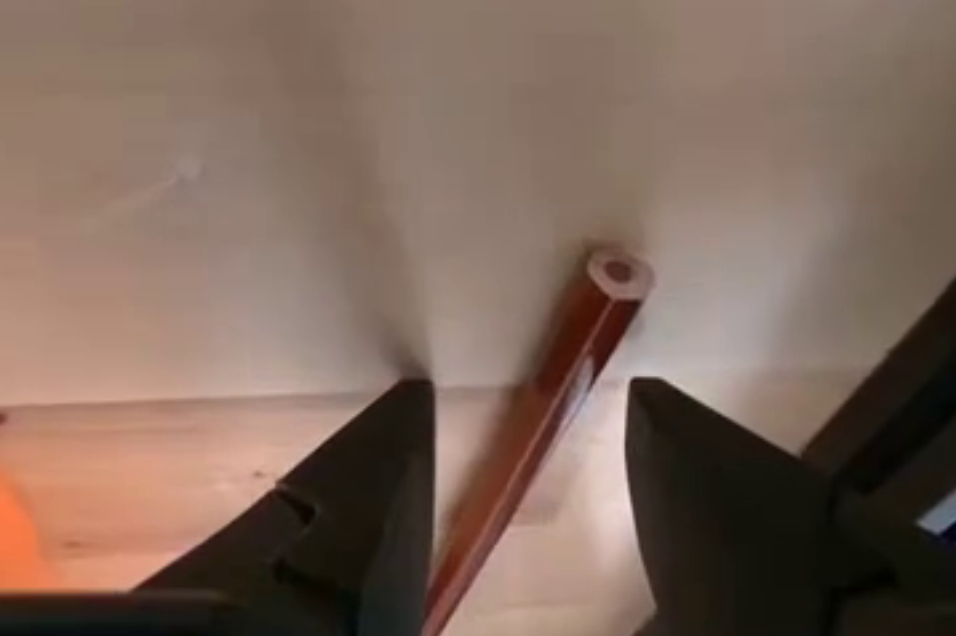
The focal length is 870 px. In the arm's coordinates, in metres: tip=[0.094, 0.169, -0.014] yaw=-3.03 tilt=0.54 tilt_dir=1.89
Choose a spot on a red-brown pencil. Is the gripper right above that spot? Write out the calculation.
Red-brown pencil: pixel (551, 404)
Going straight down, the gripper lands at: (536, 381)
Gap right in the image ≈ 0.003 m
Gap up in the image ≈ -0.004 m
Image right, in the arm's axes = (cos(yaw), sin(yaw)) = (cos(-3.03), sin(-3.03)) = (-0.994, -0.111)
Image up, in the arm's axes = (-sin(yaw), cos(yaw)) = (0.111, -0.994)
Move = gap right × image right + gap up × image up = 0.003 × (-0.994, -0.111) + (-0.004) × (0.111, -0.994) = (-0.003, 0.004) m
Goal = tip + move = (0.094, 0.169) + (-0.003, 0.004) = (0.091, 0.173) m
Length of the move = √((-0.003)² + 0.004²) = 0.005 m
Lined up (within 0.02 m)? 0.005 < 0.02, so yes
